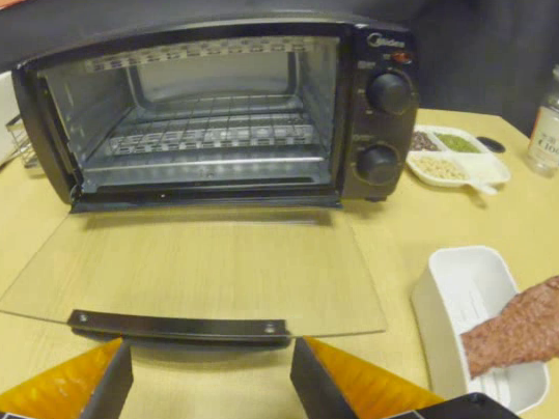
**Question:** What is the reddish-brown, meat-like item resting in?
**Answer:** A white rectangular container.

**Question:** closer one? the spot at pixel (381,373) / the toaster oven near (214,115)
**Answer:** Should be the spot at pixel (381,373).

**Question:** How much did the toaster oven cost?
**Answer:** Can't tell from the photo.

**Question:** Estimate the distance that separates the toaster oven near (214,115) and the divided tray near (458,156). Answer in inches.
**Answer:** The distance is about 13.3 inches.

**Question:** Estimate how far from the lens the white rectangular dish near (468,294) is. Answer in inches.
**Answer:** About 9.3 inches from the camera.

**Question:** how about the spot at pixel (73,269), is it farther than 7 inches from the camera
**Answer:** Yes

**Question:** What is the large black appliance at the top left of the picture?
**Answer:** A toaster oven.

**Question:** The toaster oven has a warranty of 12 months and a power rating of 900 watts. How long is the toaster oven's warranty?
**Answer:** 12 months.

